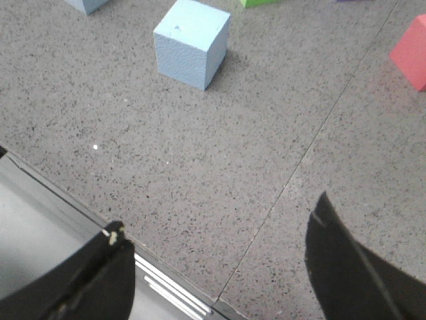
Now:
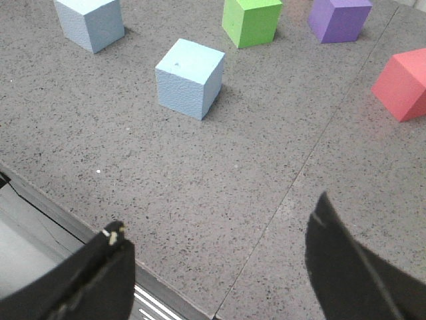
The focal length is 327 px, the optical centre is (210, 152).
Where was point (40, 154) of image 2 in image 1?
[33, 128]
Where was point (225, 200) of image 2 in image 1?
[229, 178]
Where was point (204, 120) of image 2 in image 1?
[208, 90]
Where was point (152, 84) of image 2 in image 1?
[150, 49]
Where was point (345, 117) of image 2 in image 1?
[360, 86]
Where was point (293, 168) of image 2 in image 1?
[303, 143]
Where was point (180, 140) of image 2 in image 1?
[182, 112]
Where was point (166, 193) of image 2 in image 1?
[167, 171]
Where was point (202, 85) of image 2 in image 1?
[204, 51]
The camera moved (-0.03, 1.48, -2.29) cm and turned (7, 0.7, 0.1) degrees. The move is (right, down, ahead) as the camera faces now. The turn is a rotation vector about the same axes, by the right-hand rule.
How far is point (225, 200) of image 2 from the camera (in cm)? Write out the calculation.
In image 1: (229, 178)
Lens distortion: small
Without the rotation = (229, 178) rotated by (-7, -0.7, -0.1) degrees = (225, 219)
Parallax in y = 219 − 200 = 19 px
Pixels from centre = 219 − 152 = 67 px
Depth = (focal length × move down − pixels from centre × move ahead) ÷ parallax = (327 × 1.48 − 67 × (-2.29)) ÷ 19 = (483.96 − (-153.43)) ÷ 19 = 637.39 ÷ 19 = 33.5 cm
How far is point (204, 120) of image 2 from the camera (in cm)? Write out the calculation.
In image 1: (208, 90)
Lens distortion: small
Without the rotation = (208, 90) rotated by (-7, -0.7, -0.1) degrees = (204, 131)
Parallax in y = 131 − 120 = 11 px
Pixels from centre = 131 − 152 = -21 px
Depth = (focal length × move down − pixels from centre × move ahead) ÷ parallax = (327 × 1.48 − (-21) × (-2.29)) ÷ 11 = (483.96 − 48.09) ÷ 11 = 435.87 ÷ 11 = 39.6 cm
